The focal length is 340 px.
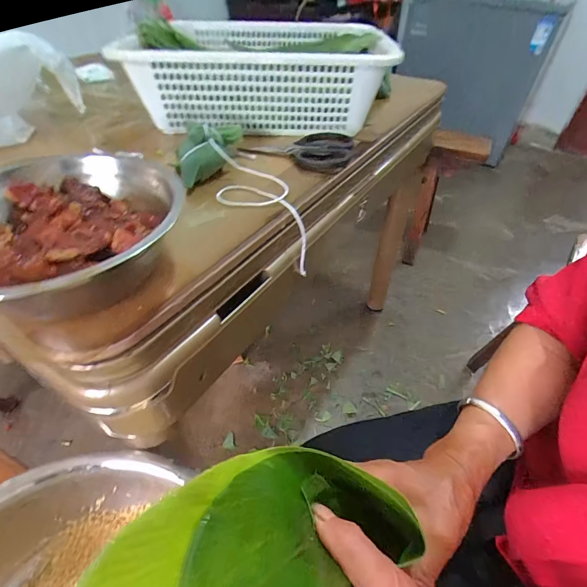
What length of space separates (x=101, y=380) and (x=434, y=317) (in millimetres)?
1271

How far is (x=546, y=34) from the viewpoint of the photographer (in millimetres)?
1789

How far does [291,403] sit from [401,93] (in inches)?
34.24

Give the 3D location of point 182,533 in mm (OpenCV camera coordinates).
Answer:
(-40, 87, 125)

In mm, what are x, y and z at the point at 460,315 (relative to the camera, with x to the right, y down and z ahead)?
(663, 89, 1363)

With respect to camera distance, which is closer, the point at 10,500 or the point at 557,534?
the point at 557,534

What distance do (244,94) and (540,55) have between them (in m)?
2.19

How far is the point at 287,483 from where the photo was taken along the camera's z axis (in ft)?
0.70

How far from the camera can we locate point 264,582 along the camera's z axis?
0.14m

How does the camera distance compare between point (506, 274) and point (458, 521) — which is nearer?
point (458, 521)

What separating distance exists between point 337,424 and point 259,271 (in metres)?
0.75

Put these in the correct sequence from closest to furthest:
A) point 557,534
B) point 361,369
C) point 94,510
point 557,534 → point 94,510 → point 361,369

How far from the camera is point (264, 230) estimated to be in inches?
15.28

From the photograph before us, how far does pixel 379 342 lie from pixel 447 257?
2.497ft

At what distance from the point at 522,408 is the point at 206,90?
572mm

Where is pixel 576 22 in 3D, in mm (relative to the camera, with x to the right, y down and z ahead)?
(1492, -1424, 1806)

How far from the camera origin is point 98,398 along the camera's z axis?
0.992ft

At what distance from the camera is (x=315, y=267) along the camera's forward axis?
1.40 m

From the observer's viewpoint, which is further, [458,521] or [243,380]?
[243,380]

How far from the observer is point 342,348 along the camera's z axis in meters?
1.21

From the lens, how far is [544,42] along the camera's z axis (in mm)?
1828

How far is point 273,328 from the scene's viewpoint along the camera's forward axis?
1333 mm

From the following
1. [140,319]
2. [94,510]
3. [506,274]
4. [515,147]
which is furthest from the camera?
[515,147]
